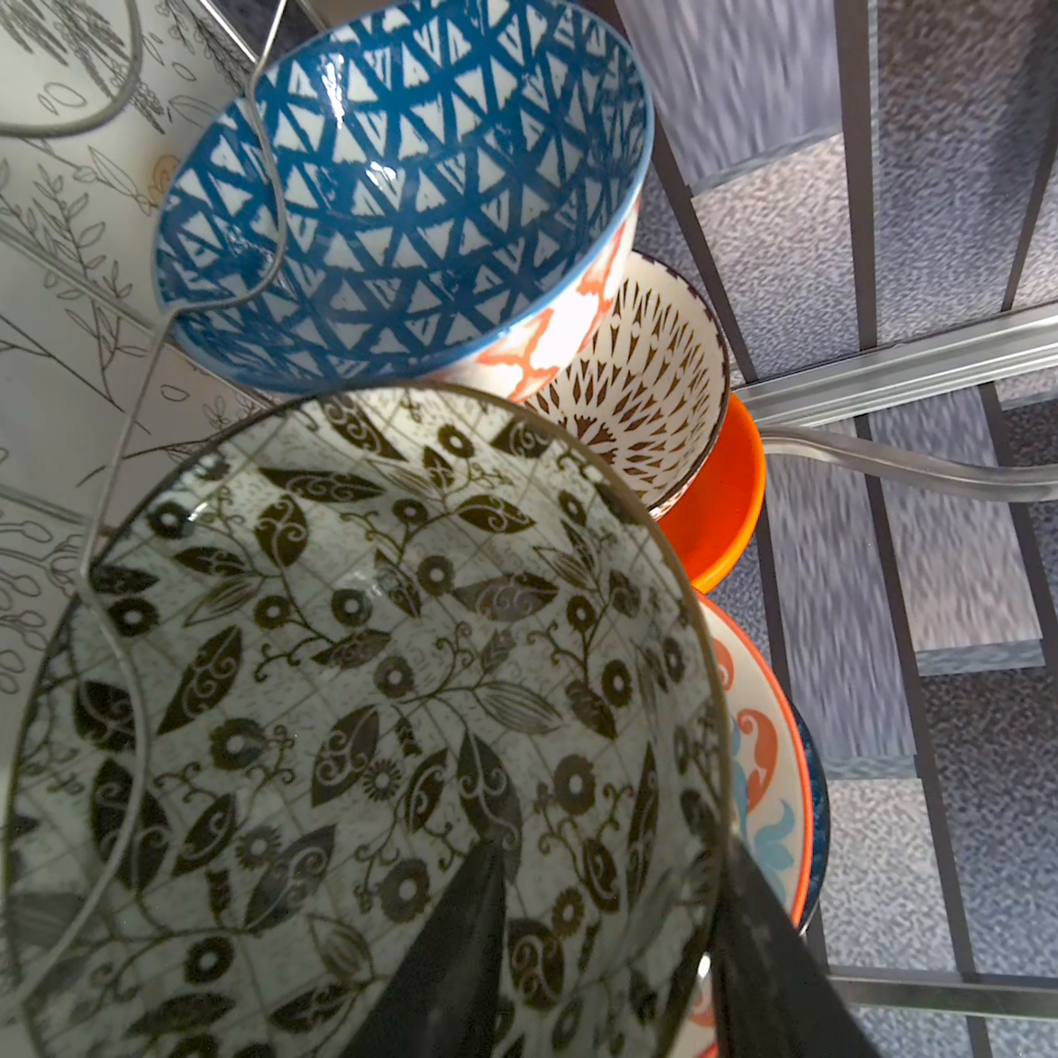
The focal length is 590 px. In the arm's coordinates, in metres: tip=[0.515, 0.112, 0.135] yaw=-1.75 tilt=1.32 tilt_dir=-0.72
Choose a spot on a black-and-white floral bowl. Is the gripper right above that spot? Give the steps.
Black-and-white floral bowl: at (396, 592)
Going straight down, the gripper lands at: (418, 872)
Gap right in the image ~ -0.014 m
Gap up in the image ~ 0.048 m
Image right, in the arm's axes = (cos(yaw), sin(yaw)) = (cos(-1.75), sin(-1.75)) = (-0.178, -0.984)
Image up, in the arm's axes = (-sin(yaw), cos(yaw)) = (0.984, -0.178)
Move = gap right * image right + gap up * image up = -0.014 * (-0.178, -0.984) + 0.048 * (0.984, -0.178) = (0.050, 0.005) m
Target = tip + move = (0.515, 0.112) + (0.050, 0.005) = (0.565, 0.117) m
Length of the move = sqrt(0.050**2 + 0.005**2) = 0.050 m
Lined up (within 0.02 m)? 0.050 >= 0.02, so no
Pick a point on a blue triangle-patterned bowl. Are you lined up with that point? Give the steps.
Blue triangle-patterned bowl: at (461, 119)
Going straight down, the gripper lands at: (418, 872)
Gap right in the image ~ -0.031 m (measured parallel to the ground, though from here the point appears right of the landing spot)
Gap up in the image ~ 0.179 m
Image right, in the arm's axes = (cos(yaw), sin(yaw)) = (cos(-1.75), sin(-1.75)) = (-0.178, -0.984)
Image up, in the arm's axes = (-sin(yaw), cos(yaw)) = (0.984, -0.178)
Move = gap right * image right + gap up * image up = -0.031 * (-0.178, -0.984) + 0.179 * (0.984, -0.178) = (0.182, -0.001) m
Target = tip + move = (0.515, 0.112) + (0.182, -0.001) = (0.697, 0.111) m
Length of the move = sqrt(0.182**2 + (-0.001)**2) = 0.182 m
Lined up (within 0.02 m)? 0.182 >= 0.02, so no
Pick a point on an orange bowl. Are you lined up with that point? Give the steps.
Orange bowl: at (708, 526)
Going straight down, the gripper lands at: (418, 872)
Gap right in the image ~ 0.121 m
Gap up in the image ~ 0.127 m
Image right, in the arm's axes = (cos(yaw), sin(yaw)) = (cos(-1.75), sin(-1.75)) = (-0.178, -0.984)
Image up, in the arm's axes = (-sin(yaw), cos(yaw)) = (0.984, -0.178)
Move = gap right * image right + gap up * image up = 0.121 * (-0.178, -0.984) + 0.127 * (0.984, -0.178) = (0.103, -0.142) m
Target = tip + move = (0.515, 0.112) + (0.103, -0.142) = (0.618, -0.030) m
Length of the move = sqrt(0.103**2 + (-0.142)**2) = 0.175 m
Lined up (within 0.02 m)? 0.175 >= 0.02, so no
